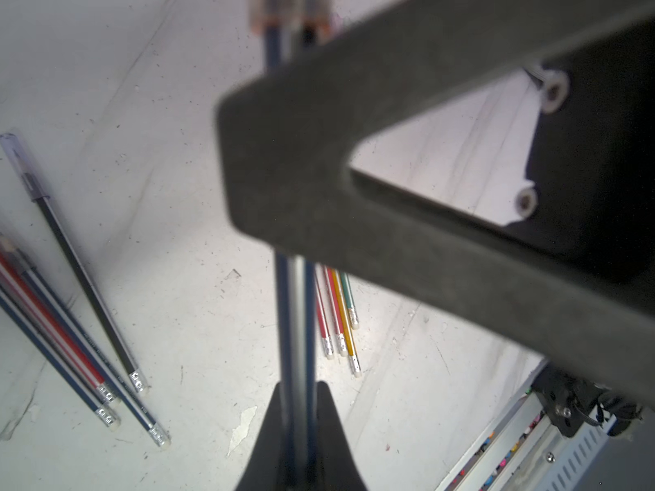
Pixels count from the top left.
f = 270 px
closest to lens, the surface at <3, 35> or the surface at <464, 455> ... The surface at <3, 35>.
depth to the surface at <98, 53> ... 20.2 centimetres.
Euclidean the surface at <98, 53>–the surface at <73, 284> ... 17.0 centimetres.
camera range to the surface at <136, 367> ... 19.6 centimetres.
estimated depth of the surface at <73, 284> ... 18.6 centimetres.
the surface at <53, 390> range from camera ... 17.8 centimetres.
